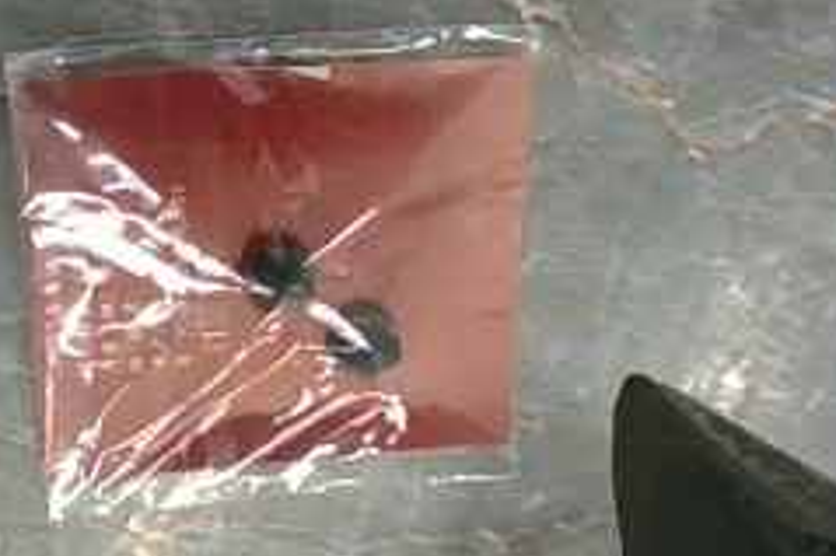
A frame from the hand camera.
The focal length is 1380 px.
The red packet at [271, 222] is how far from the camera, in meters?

About 0.19 m.

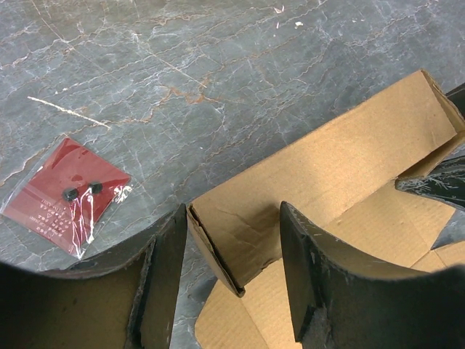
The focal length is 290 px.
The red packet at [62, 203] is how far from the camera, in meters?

About 0.21 m.

